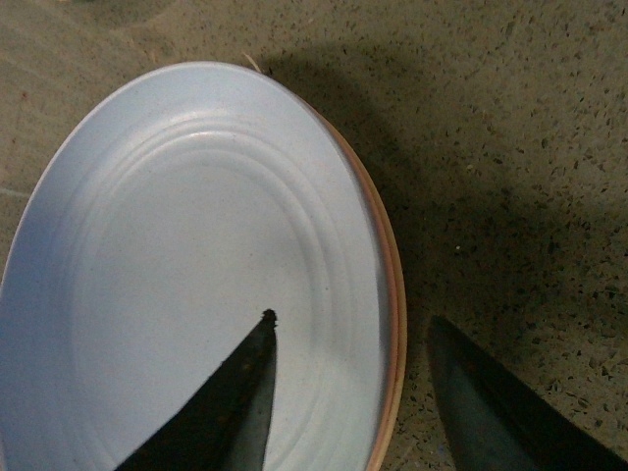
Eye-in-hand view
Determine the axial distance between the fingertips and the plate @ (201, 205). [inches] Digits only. 3.4
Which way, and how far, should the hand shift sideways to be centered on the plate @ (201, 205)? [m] 0.060 to the left
